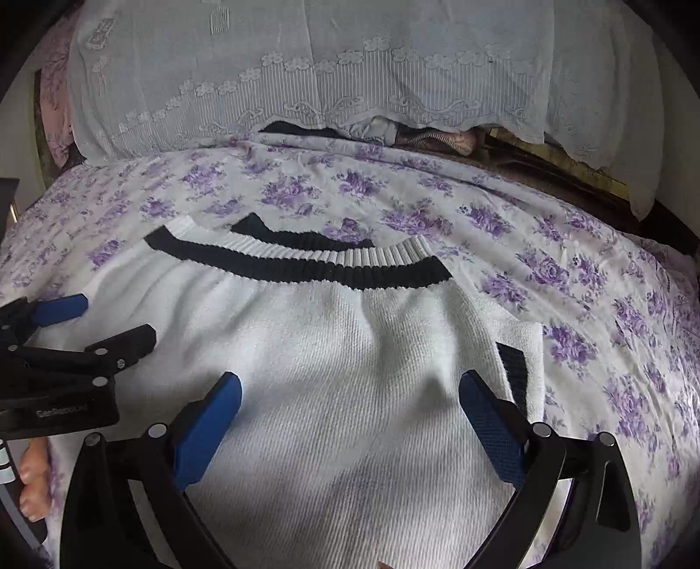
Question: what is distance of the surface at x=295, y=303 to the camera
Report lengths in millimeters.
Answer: 159 millimeters.

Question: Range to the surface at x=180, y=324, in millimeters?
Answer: 139 millimeters.

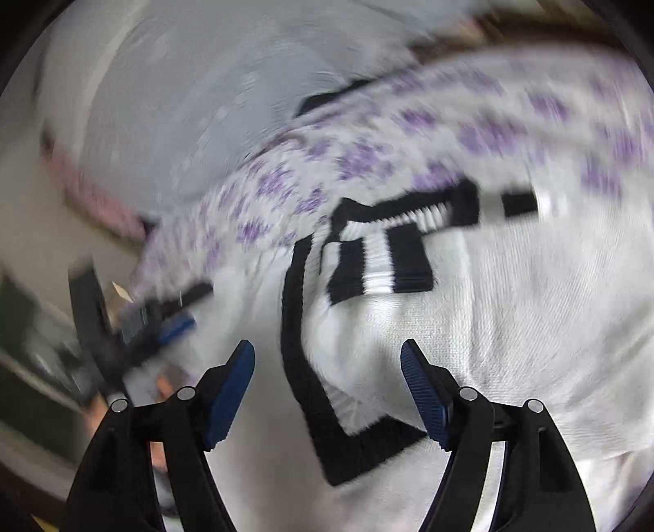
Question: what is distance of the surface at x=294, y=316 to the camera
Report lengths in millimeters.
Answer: 227 millimeters.

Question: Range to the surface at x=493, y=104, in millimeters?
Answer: 176 millimeters.

